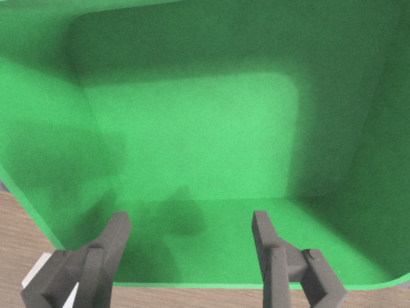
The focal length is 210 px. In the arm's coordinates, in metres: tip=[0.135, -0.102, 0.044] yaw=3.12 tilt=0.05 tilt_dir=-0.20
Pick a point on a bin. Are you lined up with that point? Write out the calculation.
Bin: at (212, 132)
Spot straight below the gripper: (201, 141)
Error right in the picture ≈ 0.010 m
Error up in the picture ≈ 0.009 m
Picture right, in the arm's axes = (cos(yaw), sin(yaw)) = (cos(3.12), sin(3.12)) = (-1.000, 0.022)
Picture up, in the arm's axes = (-sin(yaw), cos(yaw)) = (-0.022, -1.000)
Move = error right × picture right + error up × picture up = 0.010 × (-1.000, 0.022) + 0.009 × (-0.022, -1.000) = (-0.010, -0.009) m
Target = tip + move = (0.135, -0.102) + (-0.010, -0.009) = (0.125, -0.111) m
Distance to move = √((-0.010)² + (-0.009)²) = 0.013 m
Lined up (within 0.02 m)? 0.013 < 0.02, so yes
